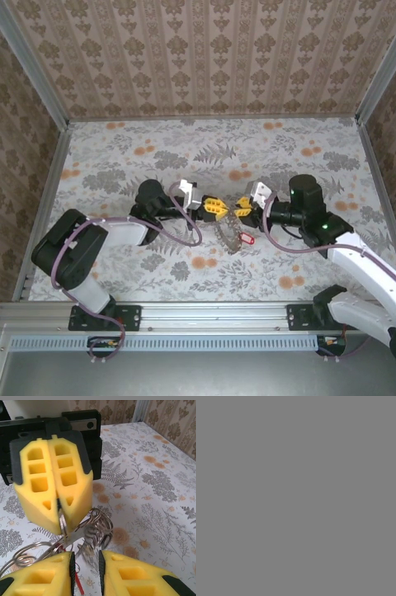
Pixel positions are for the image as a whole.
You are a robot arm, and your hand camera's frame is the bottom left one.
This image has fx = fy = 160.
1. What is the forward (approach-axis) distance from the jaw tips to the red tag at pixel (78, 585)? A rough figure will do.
about 0.11 metres
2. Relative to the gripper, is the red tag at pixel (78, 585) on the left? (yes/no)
yes
